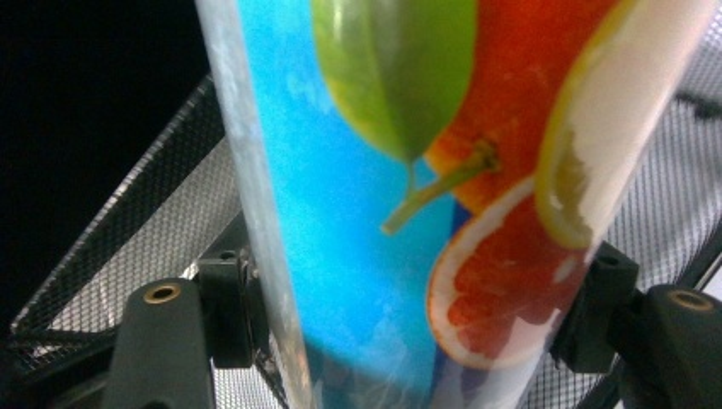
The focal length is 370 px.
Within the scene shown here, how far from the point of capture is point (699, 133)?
19.7 centimetres

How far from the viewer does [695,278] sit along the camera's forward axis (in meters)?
0.18

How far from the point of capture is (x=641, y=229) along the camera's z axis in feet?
0.64

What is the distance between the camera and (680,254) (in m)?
0.19

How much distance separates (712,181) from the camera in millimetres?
195

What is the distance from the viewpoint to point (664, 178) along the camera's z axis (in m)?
0.20

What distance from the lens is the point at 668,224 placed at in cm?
19.4
